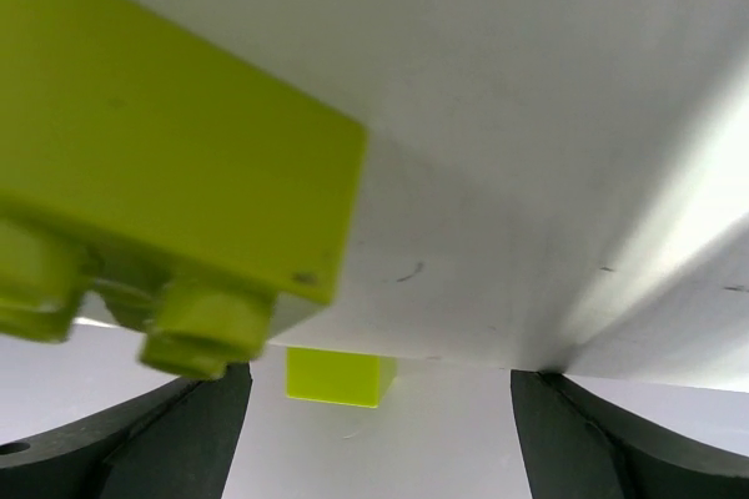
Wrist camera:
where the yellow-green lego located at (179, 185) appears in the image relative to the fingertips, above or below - above
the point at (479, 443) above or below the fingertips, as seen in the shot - below
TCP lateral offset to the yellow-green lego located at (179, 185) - left: 1.1 centimetres
